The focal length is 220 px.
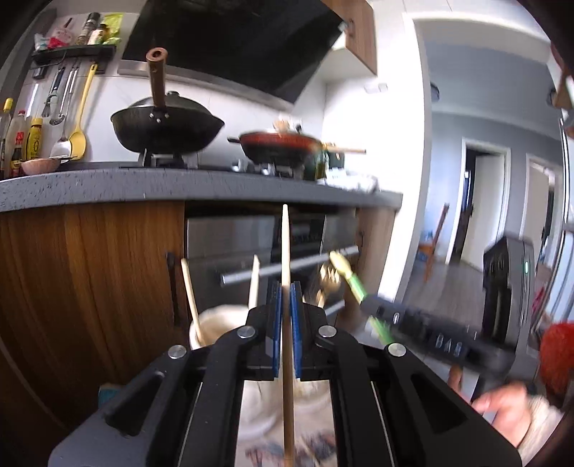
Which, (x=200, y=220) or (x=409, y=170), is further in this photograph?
(x=409, y=170)

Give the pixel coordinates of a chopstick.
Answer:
(286, 251)

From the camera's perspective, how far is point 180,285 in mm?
370

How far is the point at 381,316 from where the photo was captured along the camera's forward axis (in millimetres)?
168

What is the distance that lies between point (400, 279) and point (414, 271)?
165.3cm

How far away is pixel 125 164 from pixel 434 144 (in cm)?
395.1

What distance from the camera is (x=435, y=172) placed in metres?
2.847

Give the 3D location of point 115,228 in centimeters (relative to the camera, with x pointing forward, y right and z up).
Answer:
(26.8, -25.9, 1.2)

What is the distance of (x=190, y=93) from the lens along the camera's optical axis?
0.738 metres

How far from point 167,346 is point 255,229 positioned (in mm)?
317

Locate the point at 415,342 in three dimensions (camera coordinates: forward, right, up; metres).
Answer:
(0.117, 0.089, -0.072)

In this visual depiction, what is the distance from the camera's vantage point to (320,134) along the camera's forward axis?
1328 mm

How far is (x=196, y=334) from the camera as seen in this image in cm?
17.1

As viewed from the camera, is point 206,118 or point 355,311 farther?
point 355,311

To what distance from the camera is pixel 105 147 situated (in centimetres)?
57.4

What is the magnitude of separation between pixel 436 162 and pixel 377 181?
279.4 cm

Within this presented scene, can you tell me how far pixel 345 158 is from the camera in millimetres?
1229

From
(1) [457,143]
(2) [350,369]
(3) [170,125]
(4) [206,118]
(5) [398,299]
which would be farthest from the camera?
(1) [457,143]
